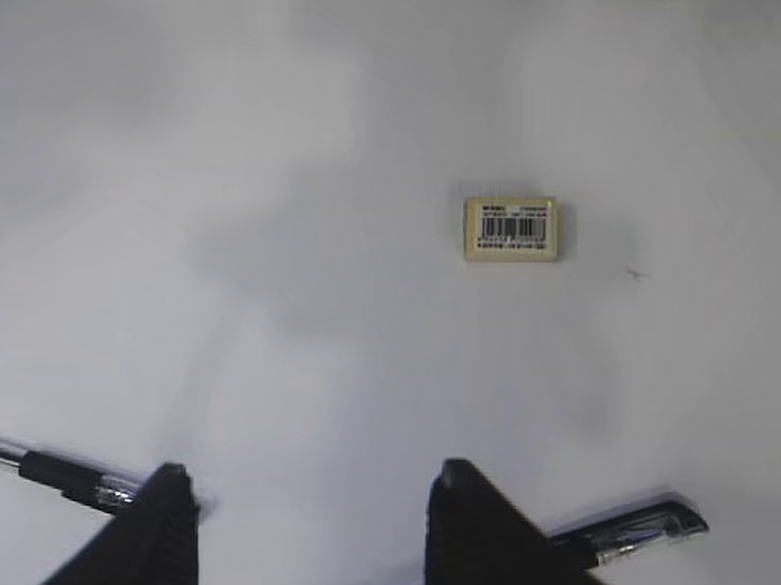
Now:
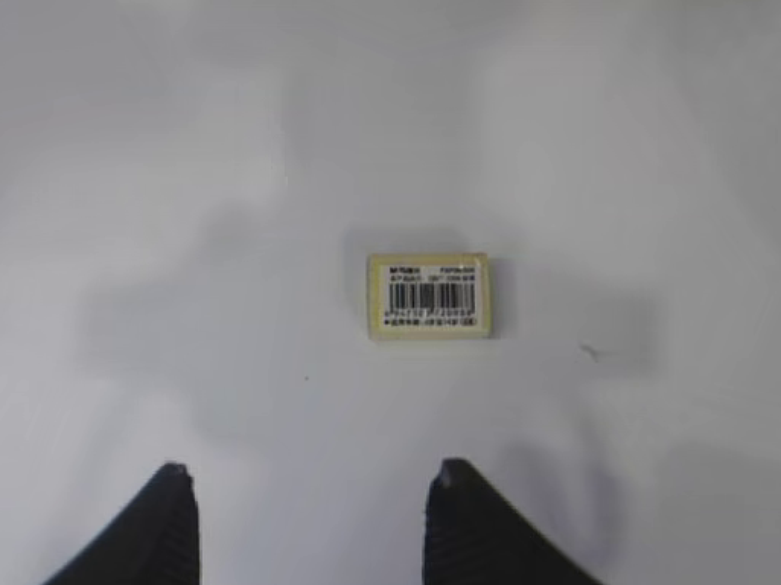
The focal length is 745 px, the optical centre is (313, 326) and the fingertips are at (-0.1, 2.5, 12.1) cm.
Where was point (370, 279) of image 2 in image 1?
[467, 214]
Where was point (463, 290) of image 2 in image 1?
[537, 223]
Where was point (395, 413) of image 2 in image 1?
[480, 315]
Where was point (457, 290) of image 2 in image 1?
[533, 223]
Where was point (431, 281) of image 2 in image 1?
[513, 216]
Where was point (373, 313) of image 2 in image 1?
[469, 238]
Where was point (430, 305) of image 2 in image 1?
[512, 234]
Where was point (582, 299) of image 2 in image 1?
[628, 234]
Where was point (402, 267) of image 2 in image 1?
[492, 206]
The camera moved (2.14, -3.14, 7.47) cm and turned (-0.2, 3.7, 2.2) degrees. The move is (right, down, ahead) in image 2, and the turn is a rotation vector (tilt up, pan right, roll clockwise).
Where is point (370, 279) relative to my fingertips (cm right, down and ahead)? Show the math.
Same point in image 1: (467, 214)
Lens distortion: small
With the camera's turn undone = (467, 214) rotated by (0.2, -3.7, -2.2) degrees = (413, 208)
Parallax in y = 208 - 279 = -71 px
Pixels from centre = 208 - 326 = -118 px
Depth = (focal length · move down - pixels from centre · move ahead) / parallax = (745 · (-3.14) - (-118) · 7.47) / (-71) = (-2339.3 - (-881.46)) / (-71) = -1457.84 / (-71) = 20.5 cm
Right of the camera = (x - centre x) · depth / focal length = (370 - 313) · 20.5 / 745 = 1.6 cm
Down from the camera = (y - centre y) · depth / focal length = (279 - 326) · 20.5 / 745 = -1.3 cm
Offset = (right, down, depth) - fingertips = (1.6, -1.3, 20.5) - (-0.1, 2.5, 12.1) = (1.7, -3.8, 8.4) cm
Between the fingers? no
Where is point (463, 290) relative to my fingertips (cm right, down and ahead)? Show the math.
Same point in image 1: (537, 223)
Lens distortion: small
With the camera's turn undone = (537, 223) rotated by (0.2, -3.7, -2.2) degrees = (482, 215)
Parallax in y = 215 - 290 = -75 px
Pixels from centre = 215 - 326 = -111 px
Depth = (focal length · move down - pixels from centre · move ahead) / parallax = (745 · (-3.14) - (-111) · 7.47) / (-75) = (-2339.3 - (-829.17)) / (-75) = -1510.13 / (-75) = 20.1 cm
Right of the camera = (x - centre x) · depth / focal length = (463 - 313) · 20.1 / 745 = 4.0 cm
Down from the camera = (y - centre y) · depth / focal length = (290 - 326) · 20.1 / 745 = -1.0 cm
Offset = (right, down, depth) - fingertips = (4.0, -1.0, 20.1) - (-0.1, 2.5, 12.1) = (4.1, -3.5, 8.0) cm
Between the fingers? no
